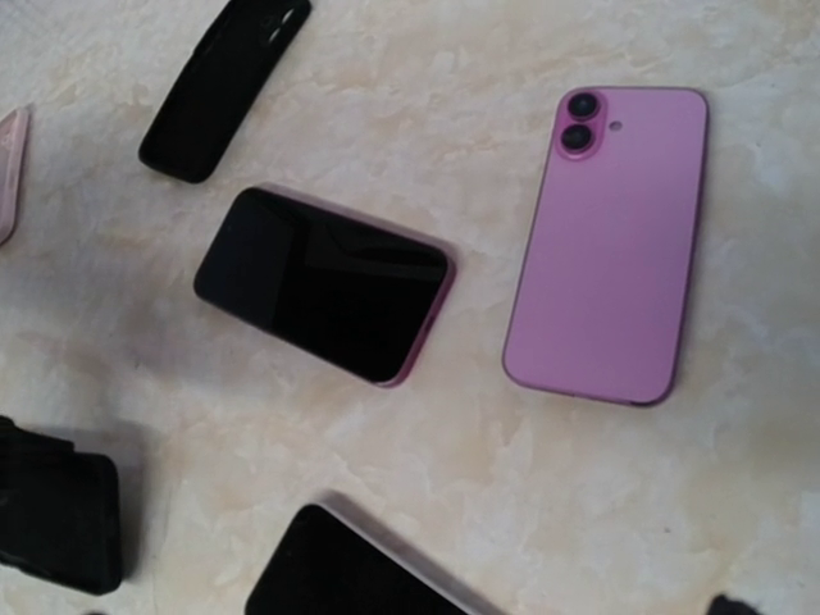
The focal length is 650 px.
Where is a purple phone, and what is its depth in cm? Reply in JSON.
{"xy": [609, 244], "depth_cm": 26.9}
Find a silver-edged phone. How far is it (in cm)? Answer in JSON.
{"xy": [359, 564], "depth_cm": 26.6}
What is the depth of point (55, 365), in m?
0.412
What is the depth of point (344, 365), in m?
0.306
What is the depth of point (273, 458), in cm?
31.3
